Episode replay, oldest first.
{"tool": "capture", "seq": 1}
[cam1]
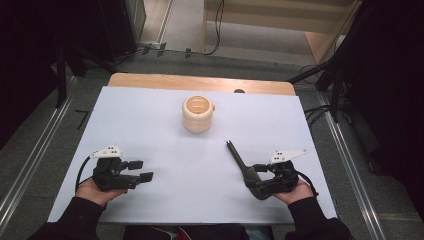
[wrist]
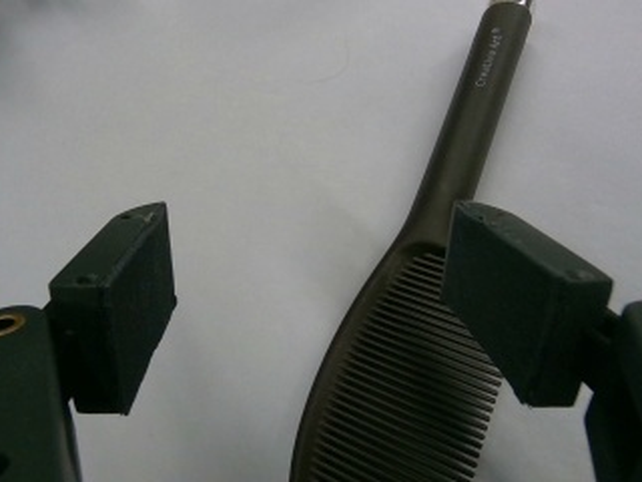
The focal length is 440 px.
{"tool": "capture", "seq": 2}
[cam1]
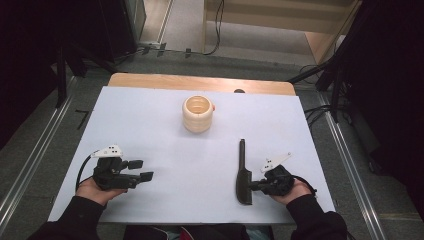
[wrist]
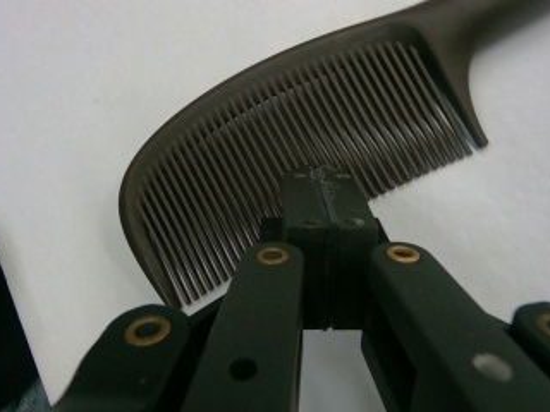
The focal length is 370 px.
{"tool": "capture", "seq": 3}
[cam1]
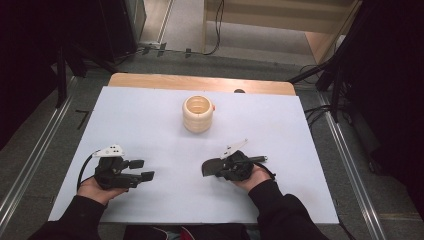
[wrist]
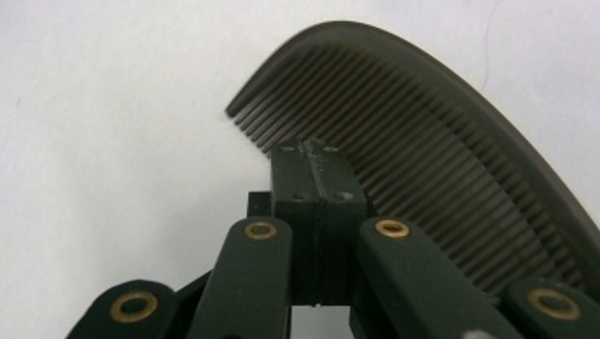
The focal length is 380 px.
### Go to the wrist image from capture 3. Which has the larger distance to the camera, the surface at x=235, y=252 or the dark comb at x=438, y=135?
That would be the dark comb at x=438, y=135.

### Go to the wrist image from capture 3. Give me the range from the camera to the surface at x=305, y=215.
0.078 m.

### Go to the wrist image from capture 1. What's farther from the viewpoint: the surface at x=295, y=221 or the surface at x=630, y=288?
The surface at x=295, y=221, by depth.

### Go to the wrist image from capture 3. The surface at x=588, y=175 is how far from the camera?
About 0.104 m from the camera.

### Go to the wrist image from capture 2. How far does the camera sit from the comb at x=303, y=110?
I'd say 0.101 m.

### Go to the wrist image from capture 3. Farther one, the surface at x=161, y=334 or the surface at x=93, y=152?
The surface at x=93, y=152, it's more distant.

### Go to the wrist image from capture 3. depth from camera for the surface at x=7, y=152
Estimated at 0.129 m.

